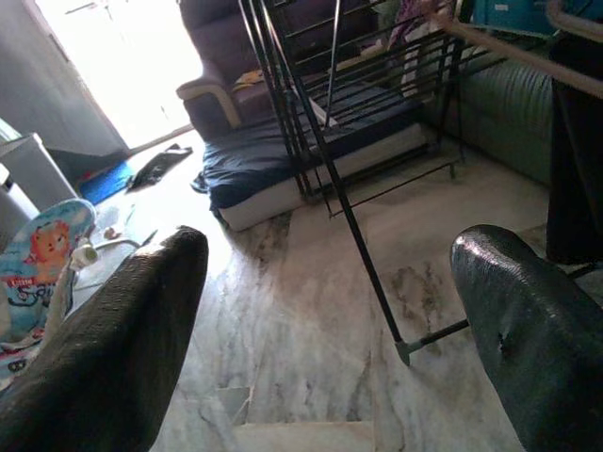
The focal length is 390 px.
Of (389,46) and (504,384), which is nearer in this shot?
(504,384)

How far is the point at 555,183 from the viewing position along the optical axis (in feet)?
1.680

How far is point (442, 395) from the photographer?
796 millimetres

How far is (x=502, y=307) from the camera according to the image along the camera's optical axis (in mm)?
76

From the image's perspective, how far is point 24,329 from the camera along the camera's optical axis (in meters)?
1.192

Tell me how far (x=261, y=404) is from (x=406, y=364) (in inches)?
13.85

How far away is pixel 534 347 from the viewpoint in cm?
6.6

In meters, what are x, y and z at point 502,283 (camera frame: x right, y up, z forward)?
(0.040, -0.012, 0.076)

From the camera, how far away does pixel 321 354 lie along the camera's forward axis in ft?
3.144

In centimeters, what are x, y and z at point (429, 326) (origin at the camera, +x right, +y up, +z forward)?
(30.4, -24.9, 93.0)

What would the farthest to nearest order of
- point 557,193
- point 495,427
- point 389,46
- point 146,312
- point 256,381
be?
point 389,46 → point 256,381 → point 495,427 → point 557,193 → point 146,312

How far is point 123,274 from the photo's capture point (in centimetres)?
7.2

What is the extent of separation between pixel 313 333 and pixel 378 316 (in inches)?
6.96

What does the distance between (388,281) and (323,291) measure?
0.190 meters

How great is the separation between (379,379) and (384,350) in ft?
0.247

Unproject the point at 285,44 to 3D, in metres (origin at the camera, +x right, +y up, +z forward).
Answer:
(-0.037, 0.342, 0.730)

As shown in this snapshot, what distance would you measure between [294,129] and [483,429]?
901 mm

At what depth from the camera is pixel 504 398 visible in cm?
7.8

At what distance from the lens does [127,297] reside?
0.216 feet

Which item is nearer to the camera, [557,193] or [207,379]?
[557,193]

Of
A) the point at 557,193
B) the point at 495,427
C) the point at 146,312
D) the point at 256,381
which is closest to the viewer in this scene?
the point at 146,312

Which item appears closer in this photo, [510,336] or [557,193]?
[510,336]
